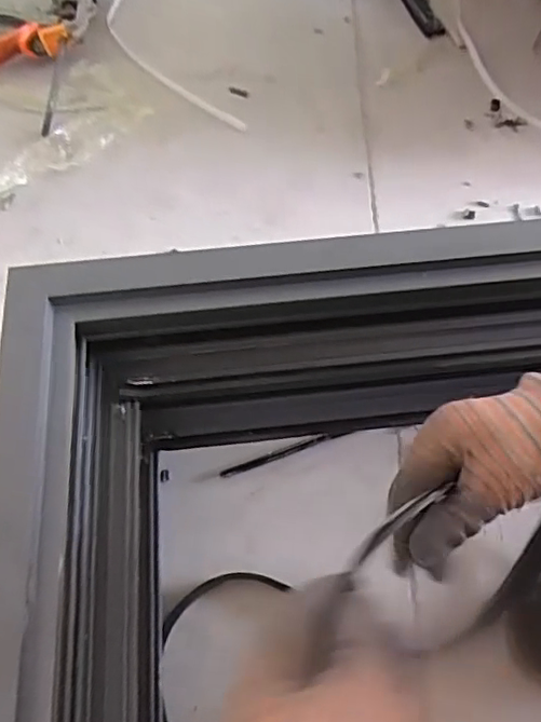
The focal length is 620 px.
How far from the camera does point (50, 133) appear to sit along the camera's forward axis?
2.571 feet

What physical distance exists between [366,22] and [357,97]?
0.14 meters

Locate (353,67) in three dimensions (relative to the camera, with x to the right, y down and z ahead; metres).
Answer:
(0.109, -0.365, 0.836)

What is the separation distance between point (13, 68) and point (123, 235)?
11.17 inches

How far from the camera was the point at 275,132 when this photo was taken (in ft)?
2.55

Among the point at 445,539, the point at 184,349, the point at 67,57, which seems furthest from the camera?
the point at 67,57

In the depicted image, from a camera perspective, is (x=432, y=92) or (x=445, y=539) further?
(x=432, y=92)

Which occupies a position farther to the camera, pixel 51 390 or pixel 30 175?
pixel 30 175

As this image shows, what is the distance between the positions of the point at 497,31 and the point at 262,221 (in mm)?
432

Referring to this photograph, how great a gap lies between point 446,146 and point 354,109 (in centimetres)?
12.2

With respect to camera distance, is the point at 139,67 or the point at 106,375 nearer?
the point at 106,375

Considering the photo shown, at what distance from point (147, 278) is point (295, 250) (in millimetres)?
90

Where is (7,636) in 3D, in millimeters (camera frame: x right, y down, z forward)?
(-124, 131, 293)

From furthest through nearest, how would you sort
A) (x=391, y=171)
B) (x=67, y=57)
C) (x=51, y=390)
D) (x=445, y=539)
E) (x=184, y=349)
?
(x=67, y=57) → (x=391, y=171) → (x=184, y=349) → (x=51, y=390) → (x=445, y=539)

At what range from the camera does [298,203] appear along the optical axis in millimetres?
720

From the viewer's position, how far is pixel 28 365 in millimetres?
375

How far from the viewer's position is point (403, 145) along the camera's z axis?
76.4 centimetres

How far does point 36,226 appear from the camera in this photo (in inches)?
29.02

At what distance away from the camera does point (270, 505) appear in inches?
21.47

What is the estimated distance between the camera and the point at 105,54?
87.4cm

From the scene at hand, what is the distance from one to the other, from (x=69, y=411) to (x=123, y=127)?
51.6 centimetres

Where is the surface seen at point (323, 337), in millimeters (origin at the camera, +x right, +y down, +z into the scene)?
(37, -14, 428)

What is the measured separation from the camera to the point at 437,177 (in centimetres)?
73.4
